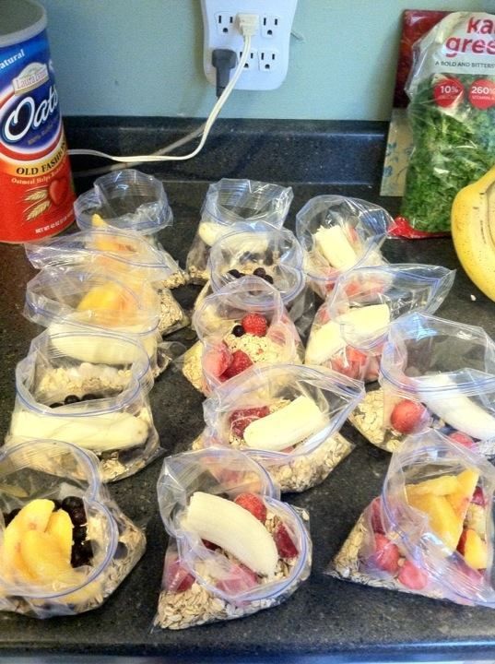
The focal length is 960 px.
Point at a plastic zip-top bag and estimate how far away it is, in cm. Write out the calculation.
Location: (227, 539)
Edges: (218, 449), (232, 617)
Span in pixels = √((232 − 218)² + (617 − 449)²) = 169 px
True span ≈ 13.3 cm
Distance = focal length × true span / span in pixels = 960 × 13.3 / 169 = 75.6 cm
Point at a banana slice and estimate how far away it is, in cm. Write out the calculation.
Location: (82, 429)
Edges: (10, 425), (147, 434)
Span in pixels = √((147 − 10)² + (434 − 425)²) = 137 px
True span ≈ 11.9 cm
Distance = focal length × true span / span in pixels = 960 × 11.9 / 137 = 83.4 cm
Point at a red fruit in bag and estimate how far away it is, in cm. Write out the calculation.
Location: (238, 580)
Edges: (218, 587), (255, 573)
Span in pixels = √((255 − 218)² + (587 − 573)²) = 40 px
True span ≈ 3.1 cm
Distance = focal length × true span / span in pixels = 960 × 3.1 / 40 = 74.4 cm
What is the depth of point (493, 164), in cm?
102.9
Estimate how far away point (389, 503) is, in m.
0.76
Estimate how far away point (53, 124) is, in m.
0.99
